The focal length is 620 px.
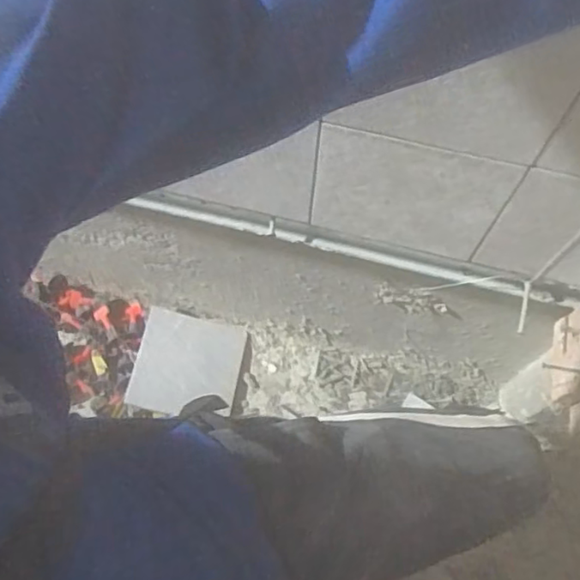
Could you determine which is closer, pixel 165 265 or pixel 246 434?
pixel 246 434

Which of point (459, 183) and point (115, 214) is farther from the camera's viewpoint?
point (115, 214)

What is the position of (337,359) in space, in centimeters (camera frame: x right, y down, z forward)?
(6.9, 10.1, 89.2)

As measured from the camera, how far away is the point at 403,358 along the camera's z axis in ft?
2.778

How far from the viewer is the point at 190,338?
880 millimetres

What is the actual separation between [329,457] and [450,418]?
15.1cm

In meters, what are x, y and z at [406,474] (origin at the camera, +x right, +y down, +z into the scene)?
(0.111, 0.176, 0.588)

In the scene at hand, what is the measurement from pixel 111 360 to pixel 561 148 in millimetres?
664

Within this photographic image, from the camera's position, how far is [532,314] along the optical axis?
2.096 feet

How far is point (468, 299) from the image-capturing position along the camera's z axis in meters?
0.653

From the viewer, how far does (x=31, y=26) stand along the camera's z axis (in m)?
0.191

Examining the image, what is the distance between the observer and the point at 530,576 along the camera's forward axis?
2.571 feet

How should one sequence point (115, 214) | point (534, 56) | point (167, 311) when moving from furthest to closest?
point (167, 311)
point (115, 214)
point (534, 56)

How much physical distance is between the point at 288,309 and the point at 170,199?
24.9 cm

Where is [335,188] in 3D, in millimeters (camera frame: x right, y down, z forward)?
(36, -81, 492)

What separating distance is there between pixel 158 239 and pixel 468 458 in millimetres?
410

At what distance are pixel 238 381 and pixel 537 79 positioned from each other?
62.3 centimetres

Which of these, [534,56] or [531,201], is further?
[531,201]

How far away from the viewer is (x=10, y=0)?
193 millimetres

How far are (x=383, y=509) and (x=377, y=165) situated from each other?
32.0 centimetres

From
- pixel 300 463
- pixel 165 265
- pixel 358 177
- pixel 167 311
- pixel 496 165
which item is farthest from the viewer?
pixel 167 311

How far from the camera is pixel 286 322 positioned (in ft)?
2.782

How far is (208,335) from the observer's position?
0.887 m
